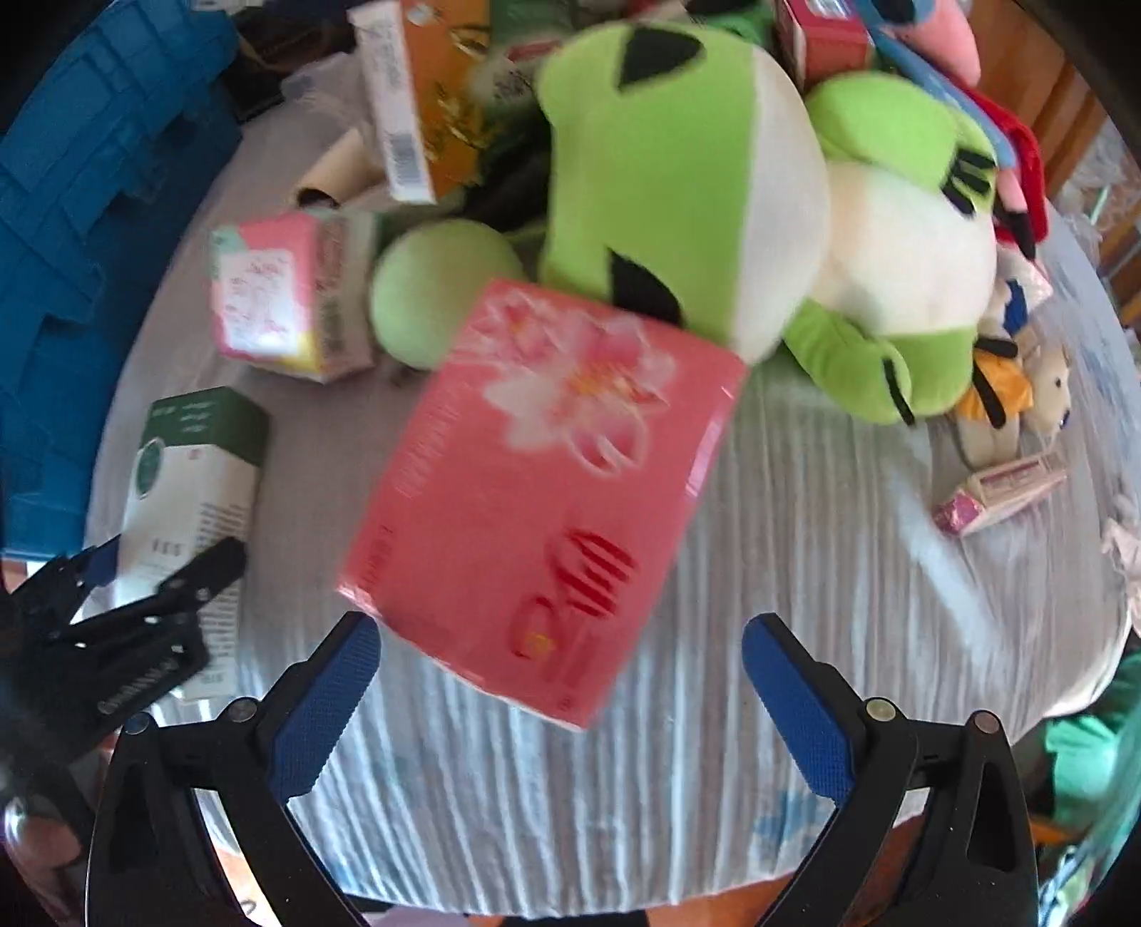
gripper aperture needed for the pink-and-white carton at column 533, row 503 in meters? 0.080
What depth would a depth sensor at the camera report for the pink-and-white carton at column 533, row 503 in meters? 0.112
